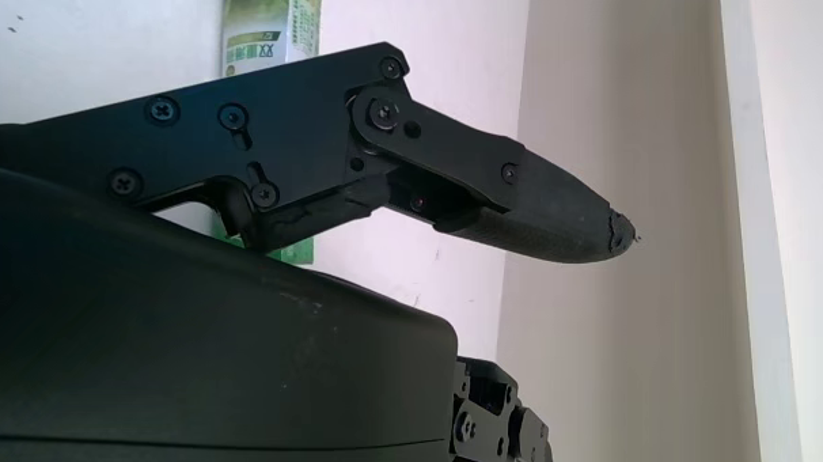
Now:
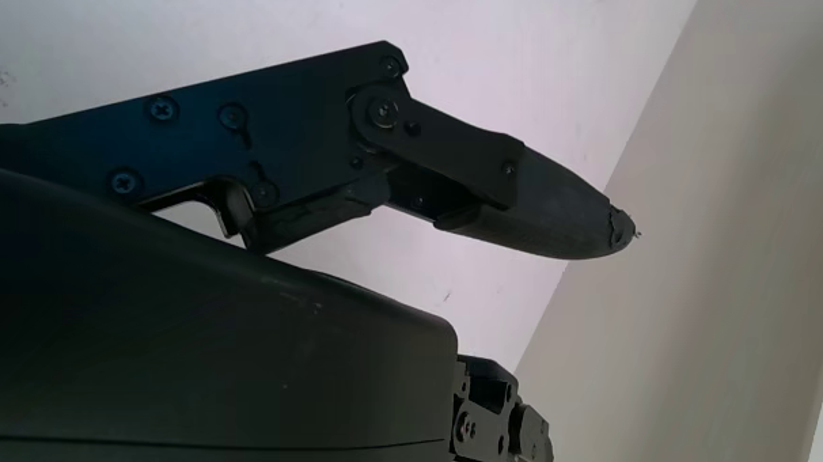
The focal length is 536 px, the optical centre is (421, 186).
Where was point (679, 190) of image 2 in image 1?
[577, 95]
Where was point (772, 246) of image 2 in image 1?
[663, 118]
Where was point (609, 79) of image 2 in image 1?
[495, 13]
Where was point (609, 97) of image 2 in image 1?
[499, 29]
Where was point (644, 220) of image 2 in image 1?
[557, 130]
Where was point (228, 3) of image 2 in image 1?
[196, 29]
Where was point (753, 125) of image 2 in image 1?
[616, 20]
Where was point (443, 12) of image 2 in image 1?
out of view
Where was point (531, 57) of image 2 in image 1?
[437, 10]
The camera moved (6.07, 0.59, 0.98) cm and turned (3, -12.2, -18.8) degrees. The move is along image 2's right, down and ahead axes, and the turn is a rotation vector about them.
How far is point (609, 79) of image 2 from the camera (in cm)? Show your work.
Match in image 1: (495, 13)
Lens distortion: small
Without the rotation = (495, 13) rotated by (-3, 12.2, 18.8) degrees = (664, 87)
Parallax in x = 664 − 609 = 55 px
Pixels from centre = 664 − 421 = 243 px
Depth = (focal length × move right − pixels from centre × move ahead) ÷ parallax = (536 × 6.07 − 243 × 0.98) ÷ 55 = (3253.52 − 238.14) ÷ 55 = 3015.38 ÷ 55 = 54.8 cm
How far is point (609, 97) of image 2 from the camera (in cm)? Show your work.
Match in image 1: (499, 29)
Lens distortion: small
Without the rotation = (499, 29) rotated by (-3, 12.2, 18.8) degrees = (663, 104)
Parallax in x = 663 − 609 = 54 px
Pixels from centre = 663 − 421 = 242 px
Depth = (focal length × move right − pixels from centre × move ahead) ÷ parallax = (536 × 6.07 − 242 × 0.98) ÷ 54 = (3253.52 − 237.16) ÷ 54 = 3016.36 ÷ 54 = 55.9 cm
